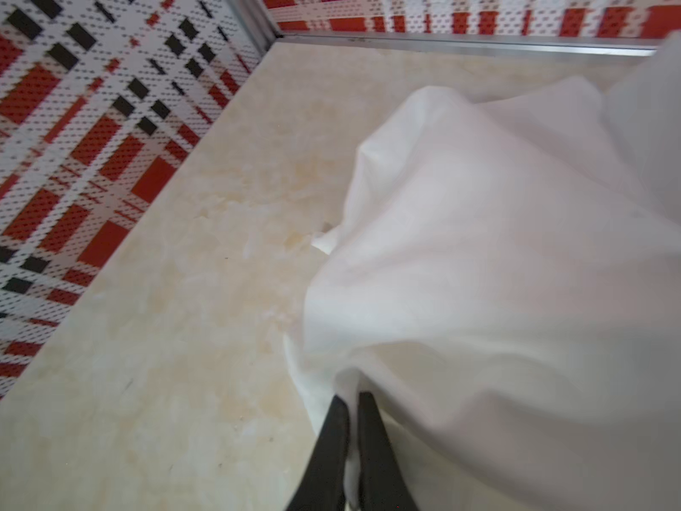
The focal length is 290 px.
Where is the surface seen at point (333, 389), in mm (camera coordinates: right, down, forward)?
(-2, 45, 104)

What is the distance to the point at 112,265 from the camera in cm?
38.4

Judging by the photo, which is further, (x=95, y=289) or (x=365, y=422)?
(x=95, y=289)

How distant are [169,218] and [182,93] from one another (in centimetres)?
21.5

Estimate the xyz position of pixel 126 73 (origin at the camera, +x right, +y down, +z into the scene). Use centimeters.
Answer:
(-28.9, -23.1, 39.9)

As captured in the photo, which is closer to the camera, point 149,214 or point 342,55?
point 342,55

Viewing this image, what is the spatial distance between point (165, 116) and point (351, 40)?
0.303m

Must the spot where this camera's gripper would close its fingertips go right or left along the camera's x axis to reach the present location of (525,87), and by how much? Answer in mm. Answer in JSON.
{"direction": "right", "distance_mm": 154}

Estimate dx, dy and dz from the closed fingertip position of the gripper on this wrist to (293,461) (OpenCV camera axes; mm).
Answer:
(-36, 83, 104)

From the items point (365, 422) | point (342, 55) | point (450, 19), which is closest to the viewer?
point (365, 422)

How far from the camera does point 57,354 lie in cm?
35.6

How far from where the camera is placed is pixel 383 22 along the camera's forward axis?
0.370 m

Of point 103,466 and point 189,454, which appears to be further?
point 103,466

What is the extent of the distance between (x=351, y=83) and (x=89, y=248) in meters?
0.438

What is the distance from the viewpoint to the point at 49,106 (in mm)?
358

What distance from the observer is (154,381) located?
0.916 ft

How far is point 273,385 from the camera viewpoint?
0.227 m

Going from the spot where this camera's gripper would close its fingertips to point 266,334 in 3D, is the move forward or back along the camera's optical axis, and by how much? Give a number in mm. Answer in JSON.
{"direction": "forward", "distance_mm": 153}

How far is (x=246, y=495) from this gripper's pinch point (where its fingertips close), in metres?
0.167

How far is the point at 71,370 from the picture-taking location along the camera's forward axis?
13.17 inches

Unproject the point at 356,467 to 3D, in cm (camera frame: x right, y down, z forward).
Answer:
(0.5, 5.3, 7.7)

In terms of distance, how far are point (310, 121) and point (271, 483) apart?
32.2 cm

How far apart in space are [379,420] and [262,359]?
0.593ft

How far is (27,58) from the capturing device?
0.333 metres

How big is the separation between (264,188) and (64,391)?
295mm

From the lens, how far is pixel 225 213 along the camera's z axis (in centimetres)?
33.3

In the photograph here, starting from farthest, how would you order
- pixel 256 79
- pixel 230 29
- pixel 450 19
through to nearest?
pixel 230 29, pixel 256 79, pixel 450 19
